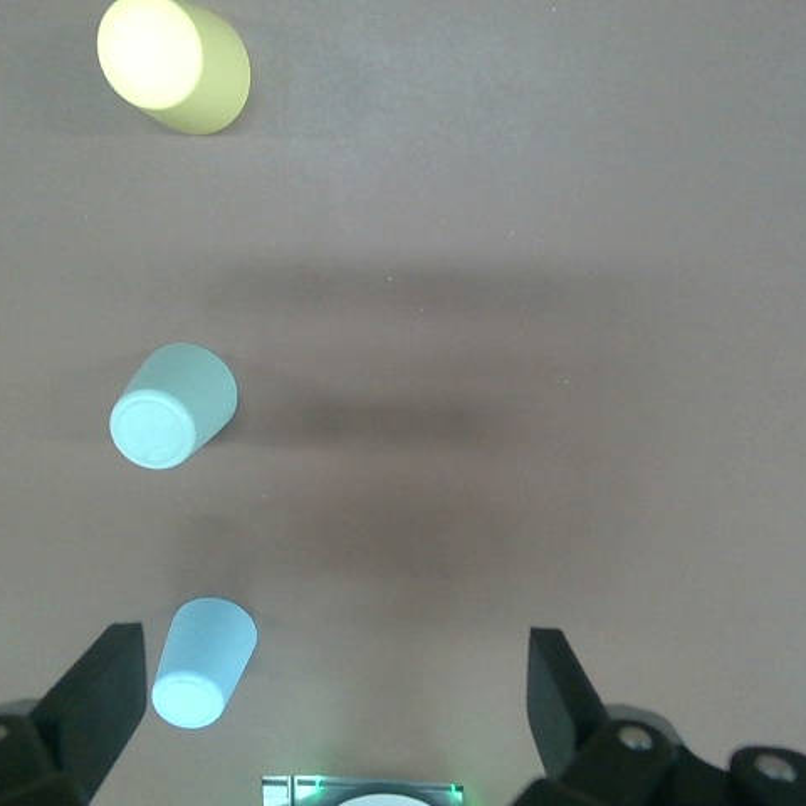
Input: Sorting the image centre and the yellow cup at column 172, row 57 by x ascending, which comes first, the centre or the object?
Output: the object
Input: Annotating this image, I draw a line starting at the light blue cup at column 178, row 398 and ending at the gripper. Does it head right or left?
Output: right
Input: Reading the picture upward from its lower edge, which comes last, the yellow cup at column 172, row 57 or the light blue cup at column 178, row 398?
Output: the yellow cup
